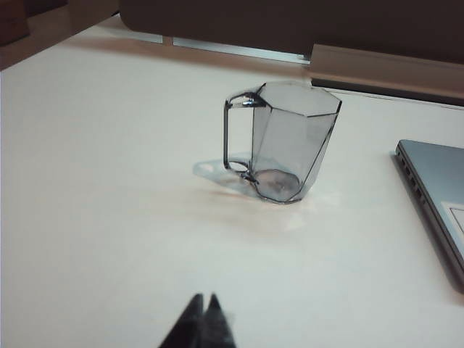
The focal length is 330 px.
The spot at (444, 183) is 2 cm above the table.
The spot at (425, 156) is 2 cm above the table.
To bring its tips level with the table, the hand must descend 13 cm.
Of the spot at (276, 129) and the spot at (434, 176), the spot at (276, 129) is higher.
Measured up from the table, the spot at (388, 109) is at 0 cm.
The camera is 22 cm above the table.
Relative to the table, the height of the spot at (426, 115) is 0 cm.
